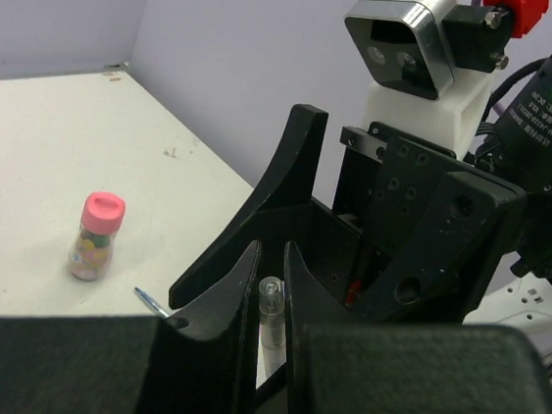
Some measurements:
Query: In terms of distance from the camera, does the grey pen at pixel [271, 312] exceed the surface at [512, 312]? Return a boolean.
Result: false
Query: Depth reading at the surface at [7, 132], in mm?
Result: 595
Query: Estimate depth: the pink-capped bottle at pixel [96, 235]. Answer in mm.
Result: 438
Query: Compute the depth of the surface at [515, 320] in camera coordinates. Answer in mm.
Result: 413
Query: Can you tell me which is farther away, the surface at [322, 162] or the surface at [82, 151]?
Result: surface at [322, 162]
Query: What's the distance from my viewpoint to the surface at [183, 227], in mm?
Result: 629
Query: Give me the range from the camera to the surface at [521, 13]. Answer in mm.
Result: 133
